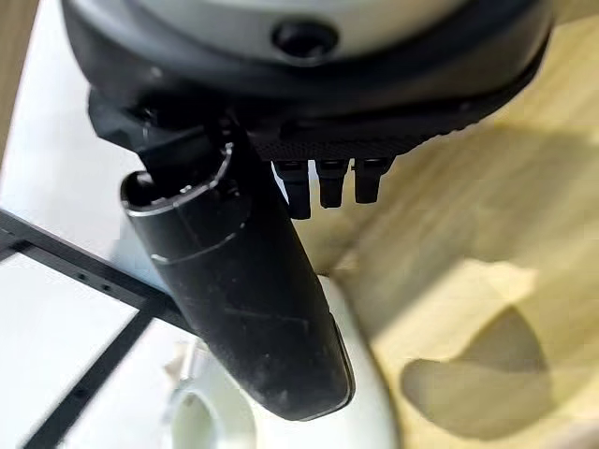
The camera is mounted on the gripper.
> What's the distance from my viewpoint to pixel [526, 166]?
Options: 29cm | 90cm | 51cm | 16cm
16cm
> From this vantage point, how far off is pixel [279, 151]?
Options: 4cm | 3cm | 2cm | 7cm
7cm
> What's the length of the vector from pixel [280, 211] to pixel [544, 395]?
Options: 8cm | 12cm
12cm
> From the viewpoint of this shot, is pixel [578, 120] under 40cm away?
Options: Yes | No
Yes
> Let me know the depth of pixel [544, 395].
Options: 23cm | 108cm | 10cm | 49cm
10cm
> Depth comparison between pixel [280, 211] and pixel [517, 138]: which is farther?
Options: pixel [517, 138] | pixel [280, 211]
pixel [517, 138]
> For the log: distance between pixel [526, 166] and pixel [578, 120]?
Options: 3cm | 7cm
3cm
